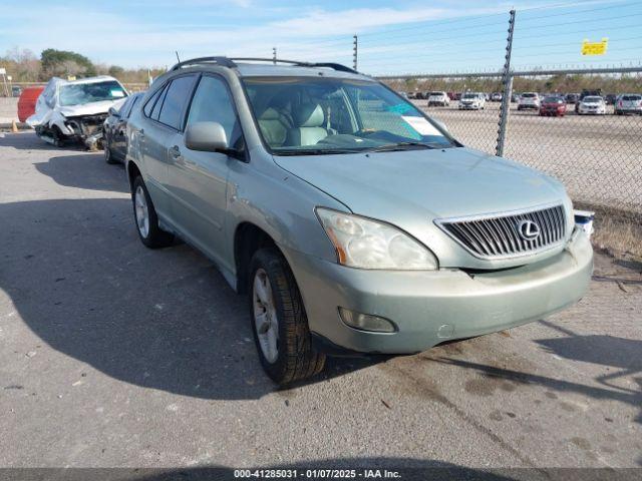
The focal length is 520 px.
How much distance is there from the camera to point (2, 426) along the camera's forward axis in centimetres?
270

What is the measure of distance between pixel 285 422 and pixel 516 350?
5.49 ft

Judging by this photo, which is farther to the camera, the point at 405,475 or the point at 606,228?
the point at 606,228

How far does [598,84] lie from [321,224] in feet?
89.5

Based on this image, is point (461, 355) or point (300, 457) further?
point (461, 355)

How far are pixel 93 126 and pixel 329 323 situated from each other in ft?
43.1

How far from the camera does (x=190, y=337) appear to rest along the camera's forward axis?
11.9 feet

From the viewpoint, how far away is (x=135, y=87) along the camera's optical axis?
117ft

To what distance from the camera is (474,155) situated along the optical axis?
355 centimetres

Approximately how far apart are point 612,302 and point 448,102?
281 inches

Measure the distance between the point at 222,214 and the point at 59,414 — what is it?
4.87ft

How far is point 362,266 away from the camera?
2.38 meters

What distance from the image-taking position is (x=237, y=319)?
390 cm

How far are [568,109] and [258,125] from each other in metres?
43.3

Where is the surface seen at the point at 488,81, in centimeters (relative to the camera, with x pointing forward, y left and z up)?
(919, -297, 282)

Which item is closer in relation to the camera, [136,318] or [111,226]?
[136,318]

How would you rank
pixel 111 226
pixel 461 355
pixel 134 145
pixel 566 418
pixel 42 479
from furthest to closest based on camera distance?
pixel 111 226, pixel 134 145, pixel 461 355, pixel 566 418, pixel 42 479

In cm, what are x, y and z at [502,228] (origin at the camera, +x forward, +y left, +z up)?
(258, -90, 6)

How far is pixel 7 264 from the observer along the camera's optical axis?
5152 mm

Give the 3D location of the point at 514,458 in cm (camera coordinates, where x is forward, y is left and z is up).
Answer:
(245, -92, -103)

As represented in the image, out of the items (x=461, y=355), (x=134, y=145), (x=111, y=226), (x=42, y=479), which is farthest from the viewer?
(x=111, y=226)

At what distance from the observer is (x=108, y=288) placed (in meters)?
4.52

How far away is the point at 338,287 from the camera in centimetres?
238
